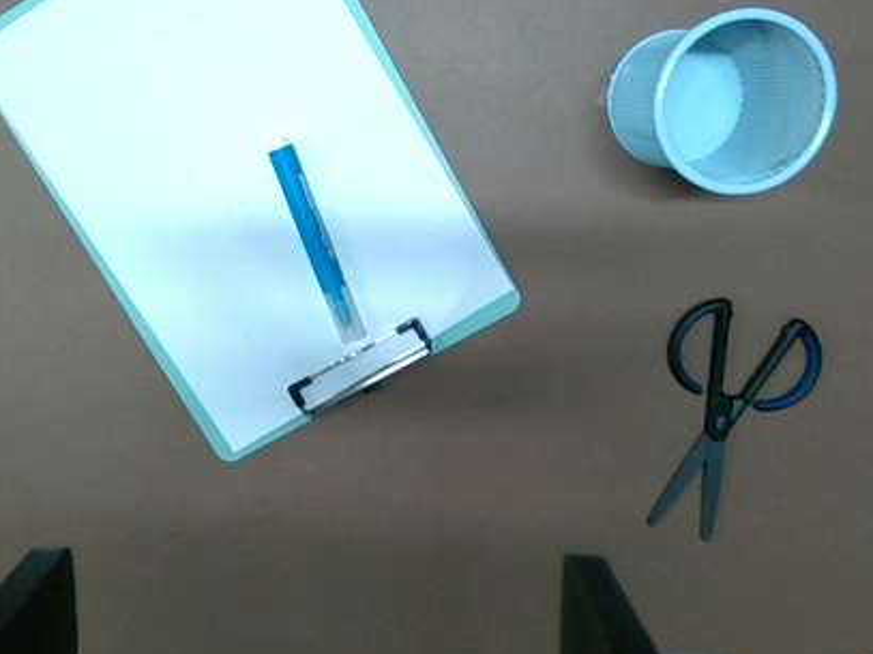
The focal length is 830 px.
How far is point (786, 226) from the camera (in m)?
0.514
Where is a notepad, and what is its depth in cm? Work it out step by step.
Location: (211, 43)
Edge pixels: (90, 252), (397, 77)
Size in pixels = sqrt((397 - 90)^2 + (252 - 77)^2) = 353 px
Actual size: about 22.0 cm
Depth = focal length * actual size / size in pixels = 830 * 22.0 / 353 = 51.7 cm
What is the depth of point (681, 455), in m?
0.544
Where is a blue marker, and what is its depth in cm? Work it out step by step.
Location: (292, 179)
Edge pixels: (280, 149), (354, 339)
Size in pixels = sqrt((354 - 280)^2 + (339 - 149)^2) = 204 px
Actual size: about 12.6 cm
Depth = focal length * actual size / size in pixels = 830 * 12.6 / 204 = 51.3 cm
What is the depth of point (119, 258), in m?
0.520
